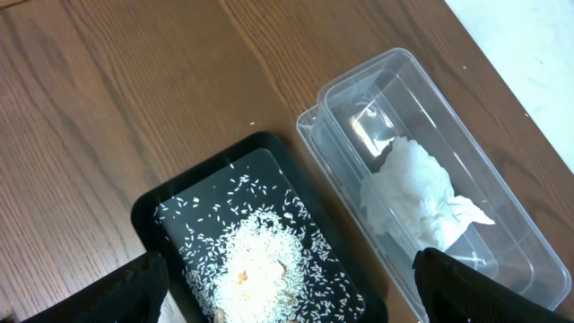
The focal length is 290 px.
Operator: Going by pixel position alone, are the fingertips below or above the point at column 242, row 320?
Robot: In the photo, the fingertips are above the point at column 242, row 320.
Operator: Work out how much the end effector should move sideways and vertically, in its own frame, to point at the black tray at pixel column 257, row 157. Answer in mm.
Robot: You'd move 41 mm left and 93 mm down.
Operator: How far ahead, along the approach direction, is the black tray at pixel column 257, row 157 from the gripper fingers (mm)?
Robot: It's 280 mm.
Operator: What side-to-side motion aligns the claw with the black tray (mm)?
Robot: It's 41 mm left.
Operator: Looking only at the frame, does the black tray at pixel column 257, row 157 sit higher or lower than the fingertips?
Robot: The black tray at pixel column 257, row 157 is higher in the frame.
